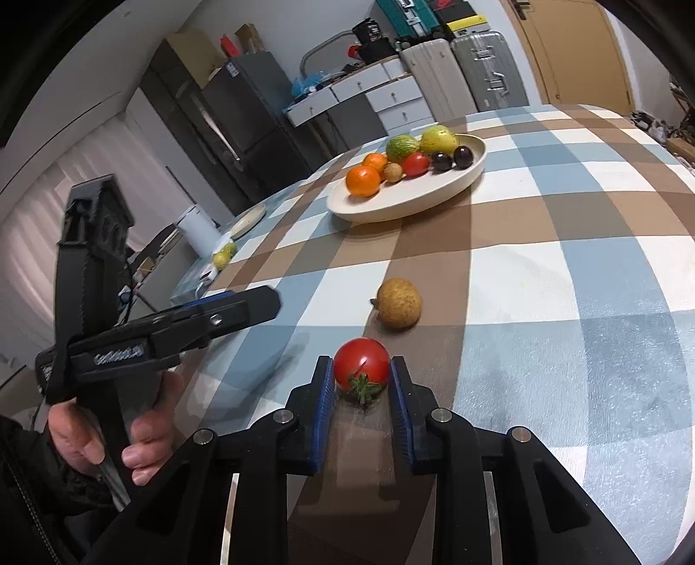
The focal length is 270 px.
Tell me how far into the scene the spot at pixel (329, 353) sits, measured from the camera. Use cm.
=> about 16.9 cm
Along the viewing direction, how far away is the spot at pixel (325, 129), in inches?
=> about 75.4 in
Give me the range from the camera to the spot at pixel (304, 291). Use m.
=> about 0.234 m
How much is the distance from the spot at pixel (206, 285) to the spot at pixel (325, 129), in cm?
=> about 185.9 cm
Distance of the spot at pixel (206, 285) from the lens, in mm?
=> about 714 mm
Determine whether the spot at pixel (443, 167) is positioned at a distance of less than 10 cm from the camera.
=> nope
